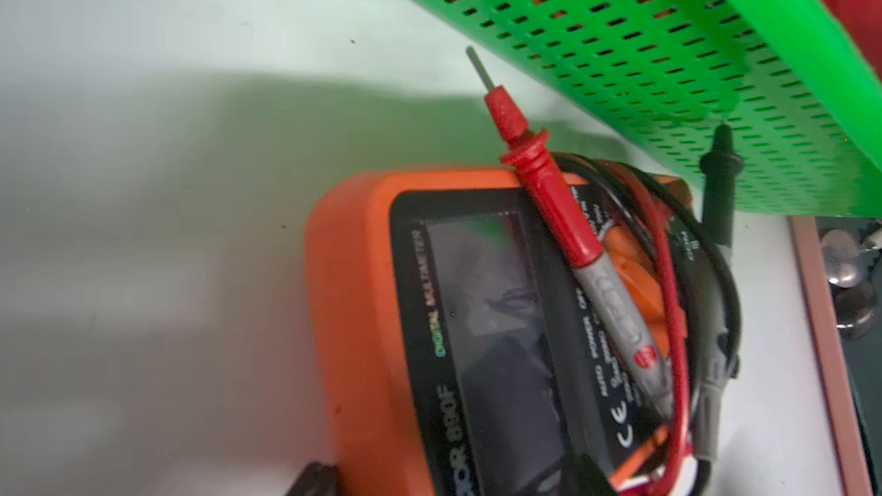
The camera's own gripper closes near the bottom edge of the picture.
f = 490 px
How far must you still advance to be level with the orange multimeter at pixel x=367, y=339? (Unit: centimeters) The orange multimeter at pixel x=367, y=339: 0.5 cm.
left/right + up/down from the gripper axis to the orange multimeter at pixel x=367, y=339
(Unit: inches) It's 0.6 in to the left and 1.1 in up in the gripper's frame.
